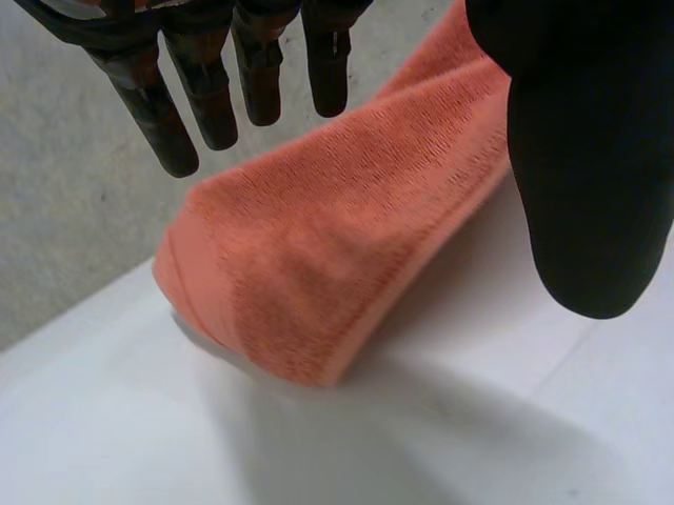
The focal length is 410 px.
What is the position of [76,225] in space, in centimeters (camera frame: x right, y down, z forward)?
(-33.8, -3.9, 53.0)

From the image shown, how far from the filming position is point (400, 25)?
71.7cm

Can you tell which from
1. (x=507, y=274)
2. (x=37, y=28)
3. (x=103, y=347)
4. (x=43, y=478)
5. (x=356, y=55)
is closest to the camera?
(x=507, y=274)

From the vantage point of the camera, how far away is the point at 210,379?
239 mm

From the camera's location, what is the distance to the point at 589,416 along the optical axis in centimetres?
13.0

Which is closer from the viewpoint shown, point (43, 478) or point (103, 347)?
point (43, 478)

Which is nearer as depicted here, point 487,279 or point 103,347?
point 487,279

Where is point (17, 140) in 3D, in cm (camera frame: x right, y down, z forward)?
(-37.9, -13.7, 48.4)

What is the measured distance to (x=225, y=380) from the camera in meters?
0.231

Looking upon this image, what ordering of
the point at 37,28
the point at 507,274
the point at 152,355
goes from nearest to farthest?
1. the point at 507,274
2. the point at 152,355
3. the point at 37,28

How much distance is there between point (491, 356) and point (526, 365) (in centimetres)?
1.4

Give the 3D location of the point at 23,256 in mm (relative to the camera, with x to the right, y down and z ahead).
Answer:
(-390, 0, 508)

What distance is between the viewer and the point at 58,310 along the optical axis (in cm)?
53.6

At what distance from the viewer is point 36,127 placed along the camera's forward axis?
1.612 feet

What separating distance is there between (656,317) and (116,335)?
38.9 cm

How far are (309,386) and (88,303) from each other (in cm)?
44.3

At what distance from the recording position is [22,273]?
0.511 m

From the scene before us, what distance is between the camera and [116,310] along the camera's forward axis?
1.425 ft

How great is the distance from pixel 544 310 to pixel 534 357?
0.085 ft

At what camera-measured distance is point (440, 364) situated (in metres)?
0.173

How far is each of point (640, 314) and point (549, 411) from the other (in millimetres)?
55

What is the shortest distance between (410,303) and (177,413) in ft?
0.459

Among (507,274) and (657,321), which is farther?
(507,274)
